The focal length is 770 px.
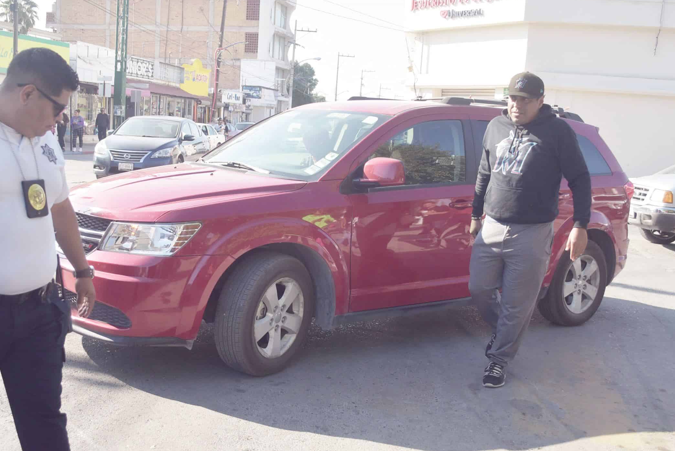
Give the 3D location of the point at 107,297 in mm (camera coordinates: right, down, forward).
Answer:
(-1301, 405, 4278)

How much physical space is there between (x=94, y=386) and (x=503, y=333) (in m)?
2.56

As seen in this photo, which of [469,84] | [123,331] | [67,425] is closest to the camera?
[67,425]

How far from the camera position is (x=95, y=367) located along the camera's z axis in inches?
187

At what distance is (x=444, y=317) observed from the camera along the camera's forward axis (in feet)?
22.4

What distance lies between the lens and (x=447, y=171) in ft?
19.0

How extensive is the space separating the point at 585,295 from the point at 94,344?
4146 millimetres

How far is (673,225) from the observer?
12.2 metres

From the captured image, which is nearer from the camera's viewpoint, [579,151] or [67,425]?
[67,425]

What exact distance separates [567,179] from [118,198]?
2.79 m

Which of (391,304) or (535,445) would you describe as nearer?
(535,445)

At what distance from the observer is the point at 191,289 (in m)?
4.37

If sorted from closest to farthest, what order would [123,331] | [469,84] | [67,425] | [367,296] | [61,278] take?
[61,278], [67,425], [123,331], [367,296], [469,84]

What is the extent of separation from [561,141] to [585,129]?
230cm

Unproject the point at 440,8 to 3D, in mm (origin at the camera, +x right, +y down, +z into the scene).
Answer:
(3624, -7661, 27591)

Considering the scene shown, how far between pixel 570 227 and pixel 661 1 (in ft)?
67.2

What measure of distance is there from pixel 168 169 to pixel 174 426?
2.06 meters

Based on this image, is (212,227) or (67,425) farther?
(212,227)

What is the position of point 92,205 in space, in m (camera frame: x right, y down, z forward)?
(-1.49, -0.12, 4.61)

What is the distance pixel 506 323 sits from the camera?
4.97 metres

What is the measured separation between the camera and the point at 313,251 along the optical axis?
4.88 meters

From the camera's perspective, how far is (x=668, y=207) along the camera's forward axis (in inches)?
481

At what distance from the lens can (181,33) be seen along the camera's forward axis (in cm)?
6910
